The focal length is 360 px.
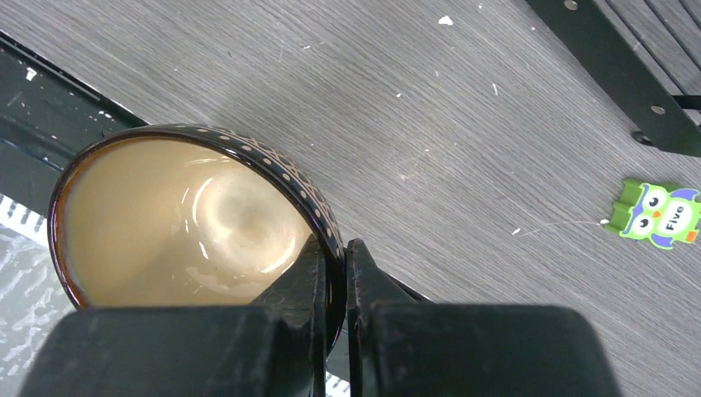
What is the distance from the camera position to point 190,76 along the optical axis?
266mm

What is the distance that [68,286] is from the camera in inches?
5.36

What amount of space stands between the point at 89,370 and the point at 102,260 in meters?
0.137

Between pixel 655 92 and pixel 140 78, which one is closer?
pixel 655 92

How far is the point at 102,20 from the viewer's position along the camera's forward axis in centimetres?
25.3

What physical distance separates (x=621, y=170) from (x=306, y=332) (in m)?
0.343

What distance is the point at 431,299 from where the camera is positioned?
329mm

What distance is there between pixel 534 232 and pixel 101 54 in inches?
14.81

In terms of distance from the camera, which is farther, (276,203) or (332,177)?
(332,177)

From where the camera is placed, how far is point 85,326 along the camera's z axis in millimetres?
33

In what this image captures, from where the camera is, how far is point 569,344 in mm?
32

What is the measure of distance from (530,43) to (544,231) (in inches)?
6.24

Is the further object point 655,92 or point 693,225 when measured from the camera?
point 693,225

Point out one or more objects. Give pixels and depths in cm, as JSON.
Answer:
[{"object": "green owl block", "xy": [657, 215], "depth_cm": 29.7}, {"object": "brown bowl", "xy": [190, 224], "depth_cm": 16.4}]

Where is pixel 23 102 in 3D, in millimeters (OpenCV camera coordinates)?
(-240, -75, 264)

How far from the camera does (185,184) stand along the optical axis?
15.4cm

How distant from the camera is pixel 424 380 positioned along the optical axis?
0.112 feet

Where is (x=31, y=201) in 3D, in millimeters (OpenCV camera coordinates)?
(-251, -1, 282)
